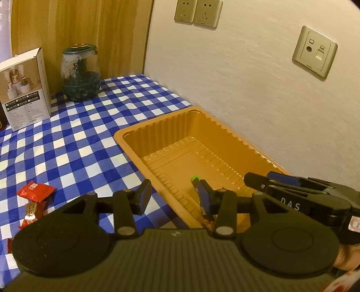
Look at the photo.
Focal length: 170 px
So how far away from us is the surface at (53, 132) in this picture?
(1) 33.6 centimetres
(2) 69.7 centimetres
(1) 33.6 centimetres
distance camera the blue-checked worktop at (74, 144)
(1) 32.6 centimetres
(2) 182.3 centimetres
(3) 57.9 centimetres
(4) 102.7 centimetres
(1) 32.6 centimetres
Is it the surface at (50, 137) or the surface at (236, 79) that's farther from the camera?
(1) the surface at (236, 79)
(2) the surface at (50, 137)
(1) the surface at (236, 79)
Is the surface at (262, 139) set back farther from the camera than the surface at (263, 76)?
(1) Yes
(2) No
(1) Yes
